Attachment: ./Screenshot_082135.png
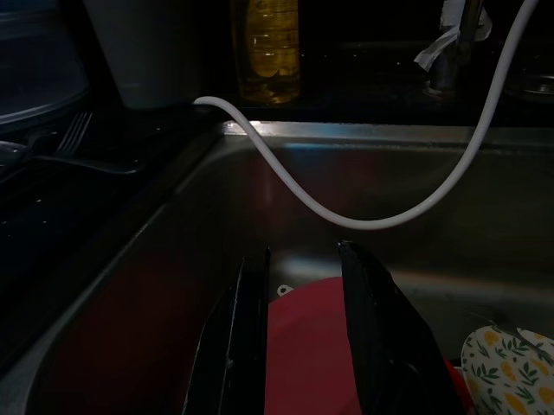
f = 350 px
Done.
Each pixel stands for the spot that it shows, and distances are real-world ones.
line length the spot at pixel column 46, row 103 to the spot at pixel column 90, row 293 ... 12.1in
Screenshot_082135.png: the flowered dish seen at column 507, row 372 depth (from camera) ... 12.9in
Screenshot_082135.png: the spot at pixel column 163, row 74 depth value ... 15.7in
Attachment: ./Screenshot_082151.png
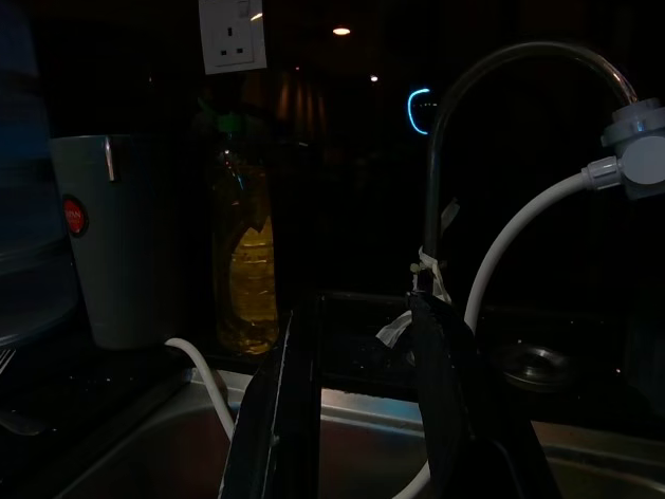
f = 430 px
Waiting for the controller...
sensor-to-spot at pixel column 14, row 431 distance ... 13.8in
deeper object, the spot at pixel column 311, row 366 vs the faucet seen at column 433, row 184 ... The faucet seen at column 433, row 184
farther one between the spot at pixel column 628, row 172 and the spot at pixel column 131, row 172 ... The spot at pixel column 131, row 172
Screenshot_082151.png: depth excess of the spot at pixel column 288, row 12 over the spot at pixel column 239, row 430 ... 15.2in
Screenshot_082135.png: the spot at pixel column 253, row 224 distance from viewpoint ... 16.7in
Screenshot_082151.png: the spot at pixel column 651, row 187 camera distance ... 10.2in
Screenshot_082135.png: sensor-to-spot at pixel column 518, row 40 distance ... 11.9in
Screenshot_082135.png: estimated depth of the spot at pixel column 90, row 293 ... 8.9in
